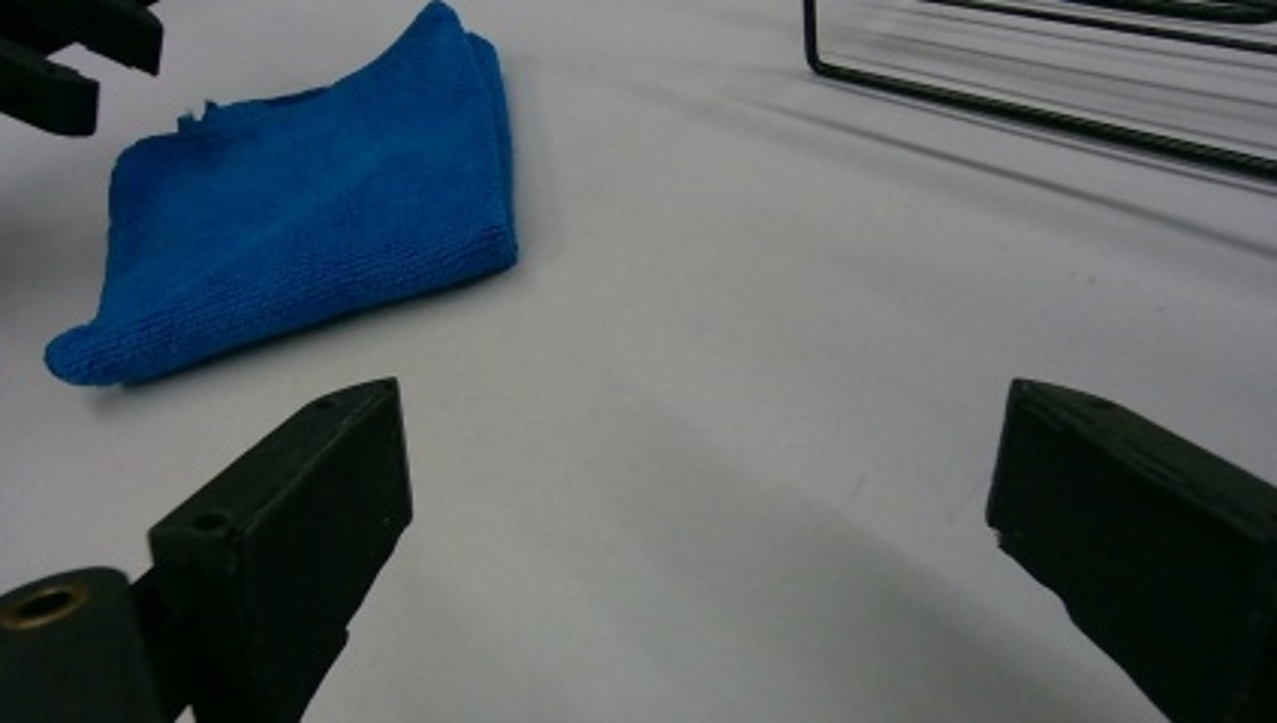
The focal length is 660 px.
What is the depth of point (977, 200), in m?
0.19
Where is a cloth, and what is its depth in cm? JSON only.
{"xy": [317, 206], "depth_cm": 22.7}
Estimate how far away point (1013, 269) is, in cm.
16.9
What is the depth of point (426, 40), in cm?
28.7
